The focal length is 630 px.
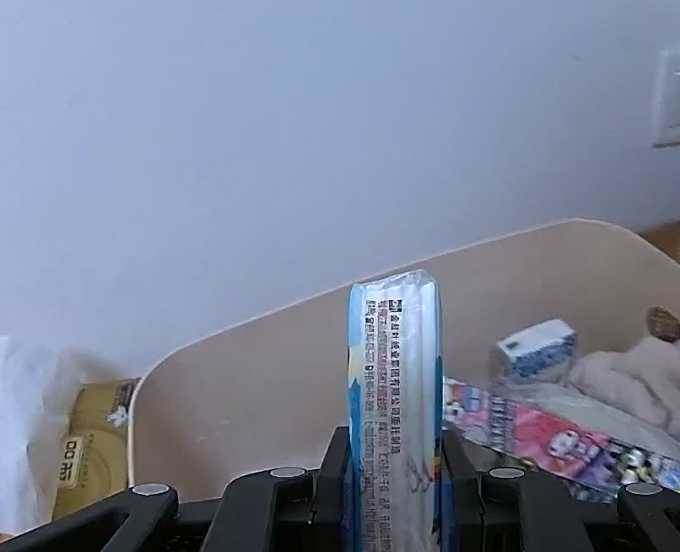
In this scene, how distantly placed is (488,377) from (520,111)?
17.1cm

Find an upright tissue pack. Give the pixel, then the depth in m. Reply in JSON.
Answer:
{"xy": [396, 407], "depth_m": 0.121}

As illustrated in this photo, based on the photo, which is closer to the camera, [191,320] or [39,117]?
[39,117]

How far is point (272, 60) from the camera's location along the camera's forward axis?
322 millimetres

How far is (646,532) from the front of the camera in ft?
0.245

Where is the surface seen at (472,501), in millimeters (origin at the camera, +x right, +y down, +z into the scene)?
(22, 38, 100)

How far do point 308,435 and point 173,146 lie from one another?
0.175 meters

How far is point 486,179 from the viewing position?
406 mm

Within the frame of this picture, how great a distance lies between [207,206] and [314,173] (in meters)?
0.065

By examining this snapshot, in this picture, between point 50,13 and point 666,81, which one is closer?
point 50,13

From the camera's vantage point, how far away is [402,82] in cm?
35.1

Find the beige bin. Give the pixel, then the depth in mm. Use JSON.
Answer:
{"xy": [197, 391], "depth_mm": 297}

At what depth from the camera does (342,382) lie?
328mm

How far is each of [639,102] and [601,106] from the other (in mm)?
36

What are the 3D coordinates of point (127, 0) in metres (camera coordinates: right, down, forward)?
(-0.109, -0.138, 0.284)

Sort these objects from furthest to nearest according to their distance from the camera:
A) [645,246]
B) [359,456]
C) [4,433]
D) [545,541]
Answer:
[645,246] > [4,433] > [359,456] > [545,541]

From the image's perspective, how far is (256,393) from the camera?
313mm

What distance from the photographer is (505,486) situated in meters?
0.100

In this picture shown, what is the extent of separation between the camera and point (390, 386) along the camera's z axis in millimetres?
122
